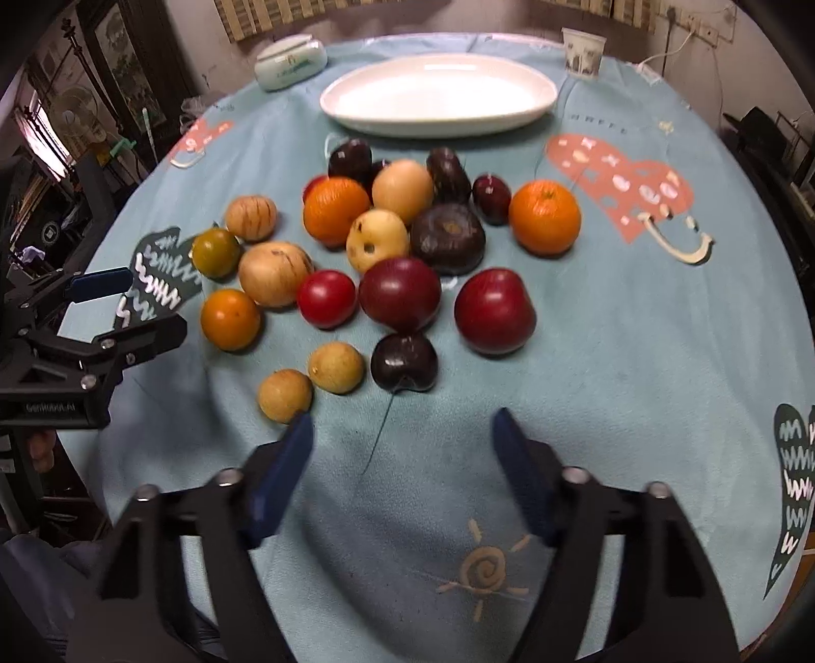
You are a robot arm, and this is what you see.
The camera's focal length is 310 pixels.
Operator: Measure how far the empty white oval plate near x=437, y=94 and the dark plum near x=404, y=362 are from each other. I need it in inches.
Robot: Roughly 12.7 in in a straight line.
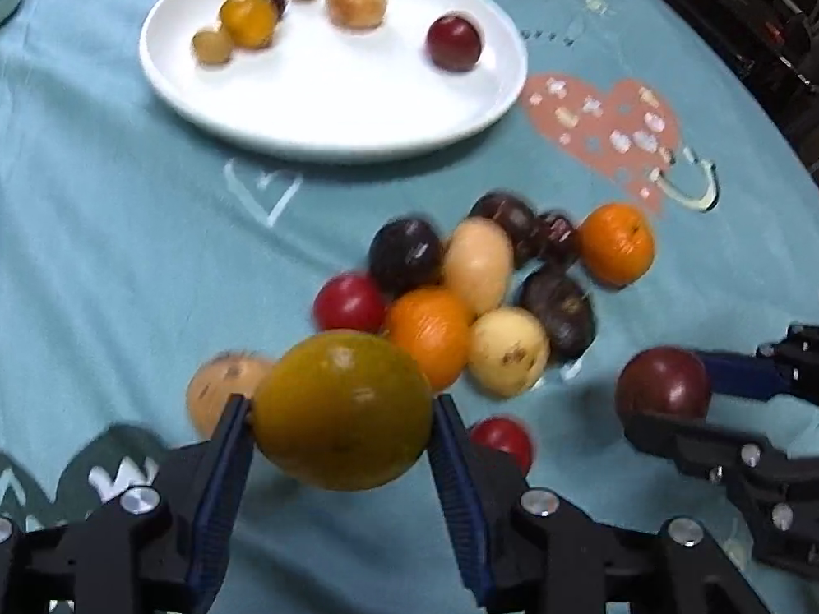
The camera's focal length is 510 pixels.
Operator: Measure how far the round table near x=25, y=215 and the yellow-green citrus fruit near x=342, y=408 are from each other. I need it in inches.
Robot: Roughly 9.2 in in a straight line.
